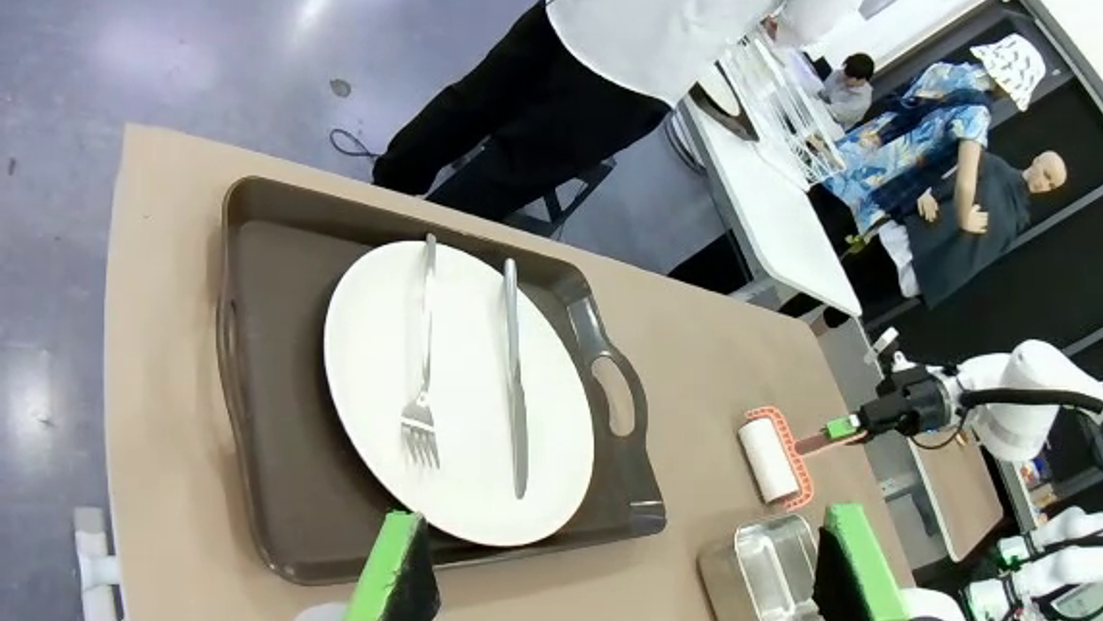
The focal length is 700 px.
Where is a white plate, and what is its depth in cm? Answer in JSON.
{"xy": [465, 506], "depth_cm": 47.6}
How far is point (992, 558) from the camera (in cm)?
217.4
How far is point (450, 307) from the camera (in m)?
0.557
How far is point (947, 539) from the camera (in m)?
1.831
